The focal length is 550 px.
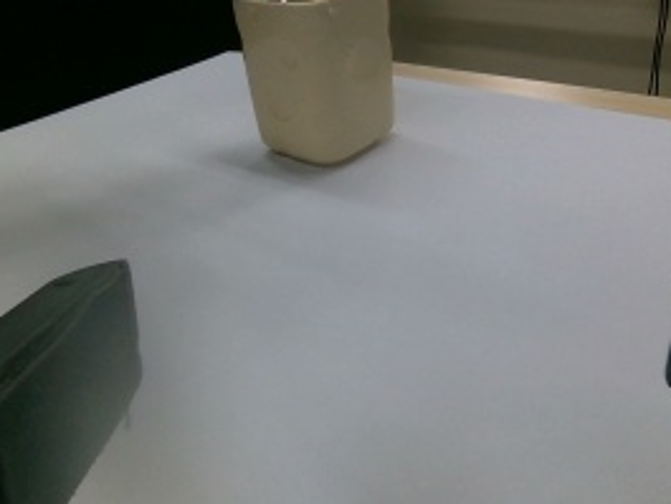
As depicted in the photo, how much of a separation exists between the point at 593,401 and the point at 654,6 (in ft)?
4.525

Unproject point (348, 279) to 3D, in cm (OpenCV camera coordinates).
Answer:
(0.6, 1.4, 27.2)

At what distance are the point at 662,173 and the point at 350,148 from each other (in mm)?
193

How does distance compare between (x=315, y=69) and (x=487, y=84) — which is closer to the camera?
(x=315, y=69)

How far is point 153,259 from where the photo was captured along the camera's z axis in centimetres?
31.1

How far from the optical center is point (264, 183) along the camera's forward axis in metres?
0.371

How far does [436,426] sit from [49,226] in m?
0.285

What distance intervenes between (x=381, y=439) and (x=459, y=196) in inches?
6.85

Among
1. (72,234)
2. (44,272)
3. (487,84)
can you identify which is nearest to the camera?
(44,272)

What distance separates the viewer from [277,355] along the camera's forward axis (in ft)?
0.773

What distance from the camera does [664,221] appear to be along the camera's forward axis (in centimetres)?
27.8

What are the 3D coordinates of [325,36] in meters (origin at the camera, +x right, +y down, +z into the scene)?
(-0.006, -0.128, 0.325)

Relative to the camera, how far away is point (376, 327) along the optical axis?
242mm

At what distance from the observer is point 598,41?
135.5 centimetres

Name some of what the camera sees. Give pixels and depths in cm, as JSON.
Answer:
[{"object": "cup", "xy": [317, 69], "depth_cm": 33.4}]

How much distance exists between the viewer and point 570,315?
232mm

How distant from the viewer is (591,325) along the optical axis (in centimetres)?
22.6

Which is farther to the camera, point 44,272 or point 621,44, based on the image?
point 621,44
